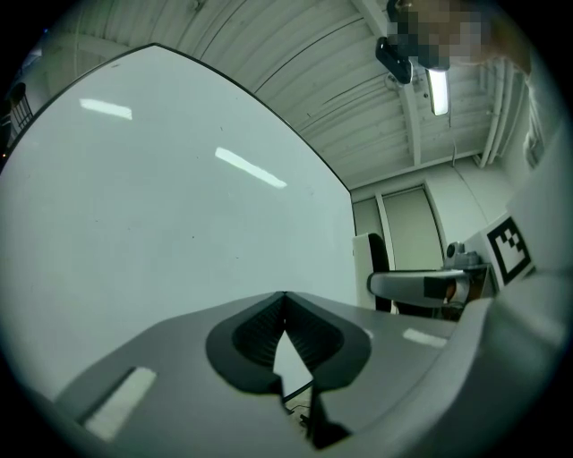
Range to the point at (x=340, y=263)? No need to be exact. Maybe 49 centimeters.
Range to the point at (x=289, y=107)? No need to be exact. Maybe 118 centimeters.
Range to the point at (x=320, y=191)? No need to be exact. Maybe 48 centimeters.
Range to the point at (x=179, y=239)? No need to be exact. Maybe 16 centimeters.
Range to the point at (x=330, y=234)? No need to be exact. Maybe 47 centimeters.
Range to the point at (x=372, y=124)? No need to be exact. Maybe 120 centimeters.
